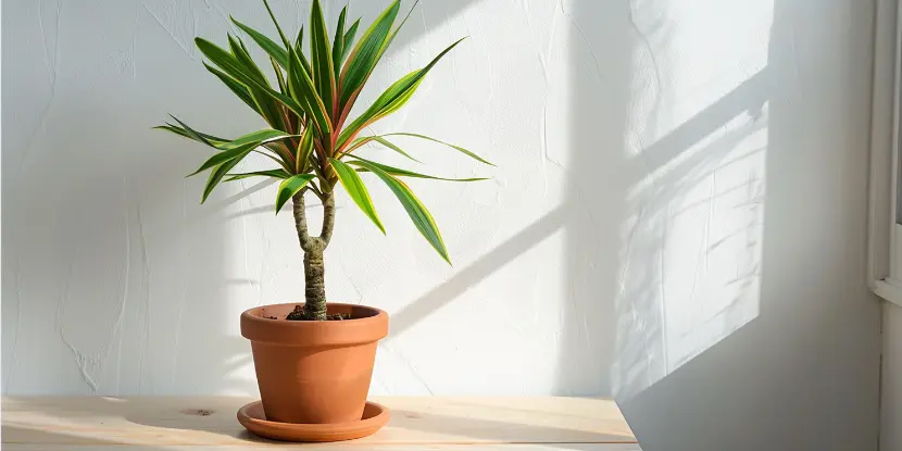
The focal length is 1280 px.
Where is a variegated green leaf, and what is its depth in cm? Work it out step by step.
Position in the image: (404, 172)
Edge pixels: (348, 162), (487, 179)
Size in pixels = √((487 - 348)² + (179 - 162)²) = 140 px
True size ≈ 14.5 cm
Depth = focal length · true size / size in pixels = 1280 · 14.5 / 140 = 132.6 cm
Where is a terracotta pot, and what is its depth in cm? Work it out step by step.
Position in the image: (314, 362)
Edge pixels: (253, 363), (375, 360)
Size in pixels = √((375 - 253)² + (363 - 360)²) = 122 px
True size ≈ 12.7 cm
Depth = focal length · true size / size in pixels = 1280 · 12.7 / 122 = 133.2 cm
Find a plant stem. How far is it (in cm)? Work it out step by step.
Position in the image: (314, 254)
Edge pixels: (314, 318), (316, 193)
Size in pixels = √((316 - 314)² + (318 - 193)²) = 125 px
True size ≈ 13.2 cm
Depth = focal length · true size / size in pixels = 1280 · 13.2 / 125 = 135.2 cm
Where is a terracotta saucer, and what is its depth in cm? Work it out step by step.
Position in the image: (312, 430)
Edge pixels: (238, 422), (384, 425)
Size in pixels = √((384 - 238)² + (425 - 422)²) = 146 px
True size ≈ 15.1 cm
Depth = focal length · true size / size in pixels = 1280 · 15.1 / 146 = 132.4 cm
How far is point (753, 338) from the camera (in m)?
1.544
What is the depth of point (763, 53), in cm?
152.3
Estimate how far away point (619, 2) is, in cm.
152.3
